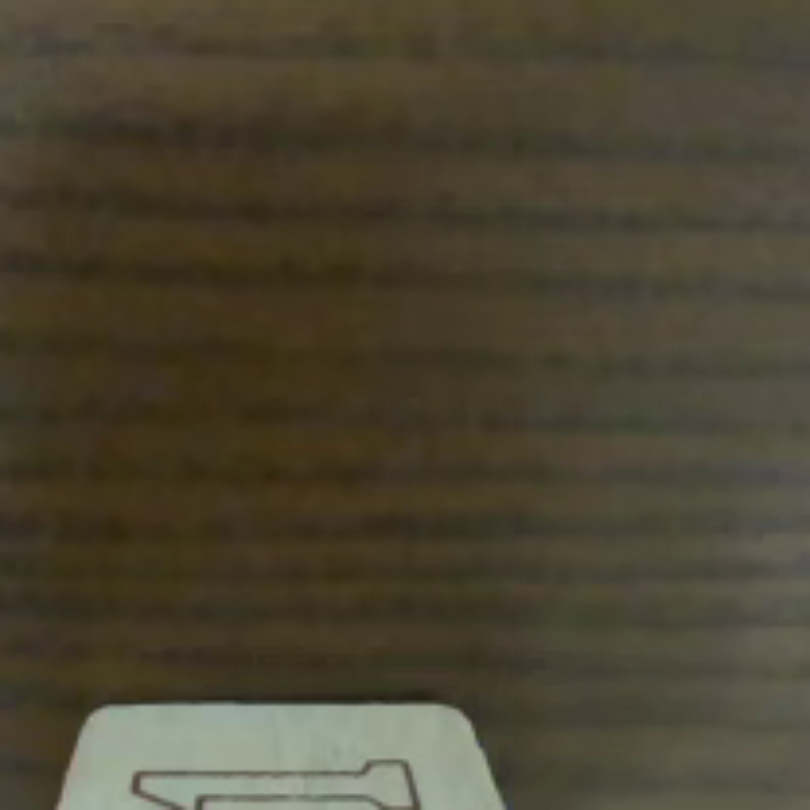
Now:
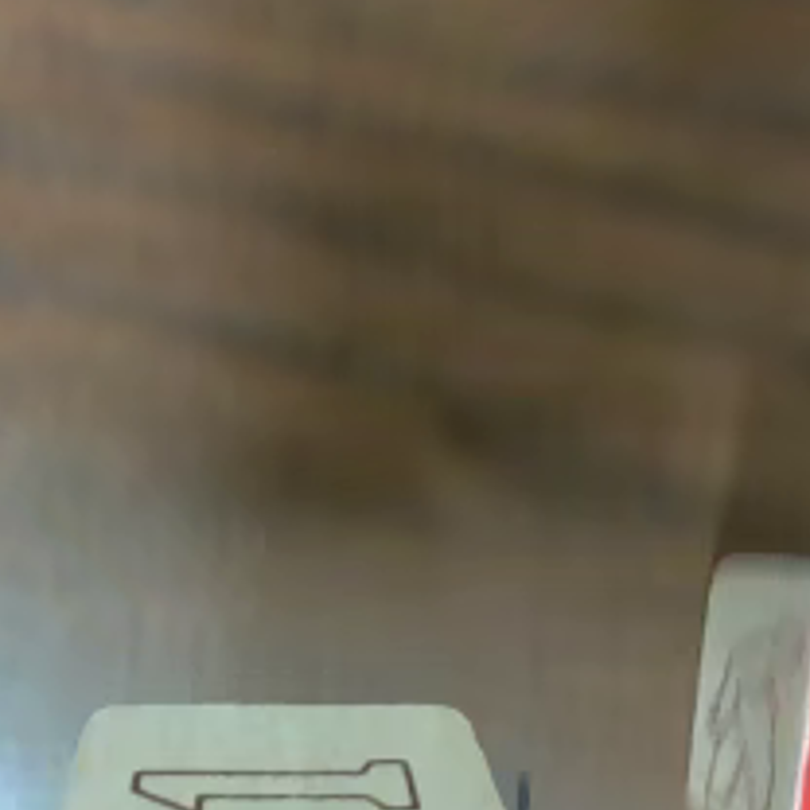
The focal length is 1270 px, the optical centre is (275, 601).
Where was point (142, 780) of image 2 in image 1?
moved
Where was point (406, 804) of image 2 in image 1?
moved
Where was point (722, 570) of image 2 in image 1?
out of view
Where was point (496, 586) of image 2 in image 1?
out of view
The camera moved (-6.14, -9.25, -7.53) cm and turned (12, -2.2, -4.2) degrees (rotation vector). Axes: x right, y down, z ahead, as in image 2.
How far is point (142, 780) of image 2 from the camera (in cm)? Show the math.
Same point in image 1: it moved, so can't triangulate
Depth by eye ≈ 8.8 cm
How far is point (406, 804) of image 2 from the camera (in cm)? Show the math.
Same point in image 1: it moved, so can't triangulate
Depth by eye ≈ 8.6 cm
